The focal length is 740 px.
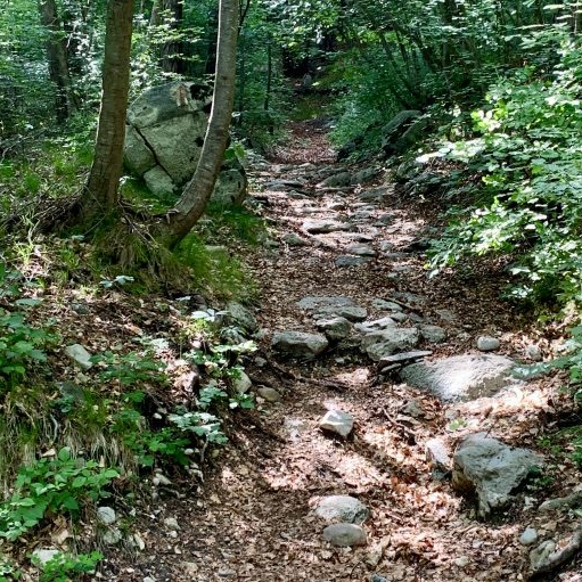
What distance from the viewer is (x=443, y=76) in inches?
442

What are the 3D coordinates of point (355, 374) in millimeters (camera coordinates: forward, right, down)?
(6478, 585, 727)

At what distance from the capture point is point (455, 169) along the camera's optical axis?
10252 mm

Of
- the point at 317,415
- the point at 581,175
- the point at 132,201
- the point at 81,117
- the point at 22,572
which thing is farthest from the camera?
the point at 81,117

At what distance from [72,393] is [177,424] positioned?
26.3 inches

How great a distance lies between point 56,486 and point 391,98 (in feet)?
41.4

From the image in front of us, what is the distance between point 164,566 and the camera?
4243 millimetres

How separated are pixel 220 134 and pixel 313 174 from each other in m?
7.62

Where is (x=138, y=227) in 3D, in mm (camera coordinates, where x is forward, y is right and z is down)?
(6657, -1308, -563)

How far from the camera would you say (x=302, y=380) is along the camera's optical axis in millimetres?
6347

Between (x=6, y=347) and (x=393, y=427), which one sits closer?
(x=6, y=347)

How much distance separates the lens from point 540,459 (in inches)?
181

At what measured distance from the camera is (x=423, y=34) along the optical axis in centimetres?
1067

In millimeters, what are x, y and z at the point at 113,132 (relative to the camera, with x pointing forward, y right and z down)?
(6300, -1444, -1314)

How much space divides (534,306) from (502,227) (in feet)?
3.27

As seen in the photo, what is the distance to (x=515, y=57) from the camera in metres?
9.91

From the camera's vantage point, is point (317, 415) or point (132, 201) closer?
point (317, 415)

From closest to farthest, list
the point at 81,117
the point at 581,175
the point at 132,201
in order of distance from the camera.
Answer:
the point at 581,175, the point at 132,201, the point at 81,117

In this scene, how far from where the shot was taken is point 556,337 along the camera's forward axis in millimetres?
5927

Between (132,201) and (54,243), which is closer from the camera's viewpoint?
(54,243)

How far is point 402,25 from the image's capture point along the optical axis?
10955 mm

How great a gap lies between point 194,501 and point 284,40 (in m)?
12.0

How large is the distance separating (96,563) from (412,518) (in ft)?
6.28
